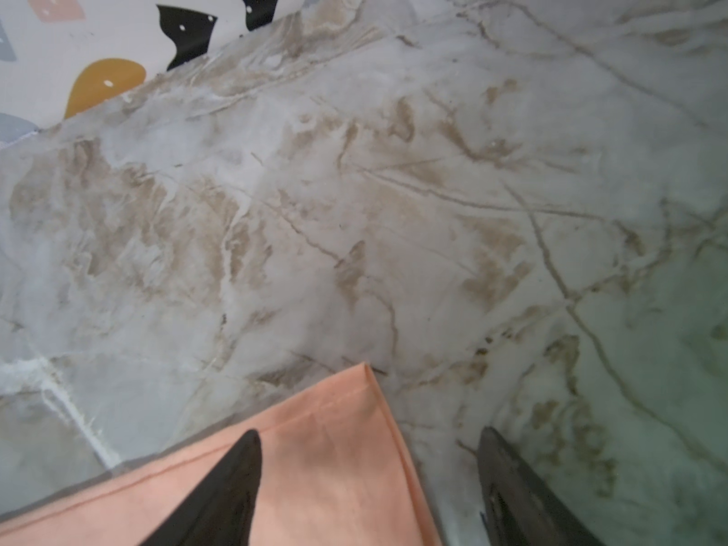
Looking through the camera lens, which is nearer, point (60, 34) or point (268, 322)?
point (268, 322)

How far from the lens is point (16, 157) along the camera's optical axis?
0.158m

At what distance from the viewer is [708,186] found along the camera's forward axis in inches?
3.78

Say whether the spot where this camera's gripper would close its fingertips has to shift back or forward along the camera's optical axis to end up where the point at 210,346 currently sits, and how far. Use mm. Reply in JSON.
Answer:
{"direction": "forward", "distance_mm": 26}

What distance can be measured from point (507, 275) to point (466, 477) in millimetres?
62

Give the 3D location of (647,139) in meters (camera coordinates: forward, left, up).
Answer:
(0.102, -0.096, 0.042)

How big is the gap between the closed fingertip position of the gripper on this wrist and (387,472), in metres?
0.015

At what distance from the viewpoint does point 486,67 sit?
11.7 centimetres

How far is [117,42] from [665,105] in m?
0.240

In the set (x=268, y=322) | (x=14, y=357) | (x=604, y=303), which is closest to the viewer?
(x=604, y=303)

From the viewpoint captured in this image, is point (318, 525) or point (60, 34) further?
point (60, 34)

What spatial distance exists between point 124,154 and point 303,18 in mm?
101

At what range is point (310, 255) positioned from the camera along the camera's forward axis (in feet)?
0.390

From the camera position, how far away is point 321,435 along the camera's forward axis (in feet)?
0.350

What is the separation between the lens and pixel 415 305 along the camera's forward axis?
10.8cm

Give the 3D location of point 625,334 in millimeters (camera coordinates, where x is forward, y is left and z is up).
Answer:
(94, -81, -18)

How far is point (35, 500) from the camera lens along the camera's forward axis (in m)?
0.125

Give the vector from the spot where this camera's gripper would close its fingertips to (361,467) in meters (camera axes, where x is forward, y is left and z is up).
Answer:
(0.008, 0.001, -0.011)

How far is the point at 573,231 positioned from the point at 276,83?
131mm

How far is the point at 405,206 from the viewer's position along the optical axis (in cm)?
11.5

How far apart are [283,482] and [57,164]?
0.574 ft

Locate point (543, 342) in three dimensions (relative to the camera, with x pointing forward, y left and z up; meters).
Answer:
(0.098, -0.058, -0.021)

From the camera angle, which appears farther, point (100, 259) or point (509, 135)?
point (100, 259)

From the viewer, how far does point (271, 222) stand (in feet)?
0.408

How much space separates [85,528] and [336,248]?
0.450 feet

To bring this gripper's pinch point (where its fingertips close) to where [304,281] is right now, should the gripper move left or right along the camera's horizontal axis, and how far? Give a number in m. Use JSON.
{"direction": "left", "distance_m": 0.023}

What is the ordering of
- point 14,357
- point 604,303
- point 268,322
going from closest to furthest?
point 604,303
point 268,322
point 14,357
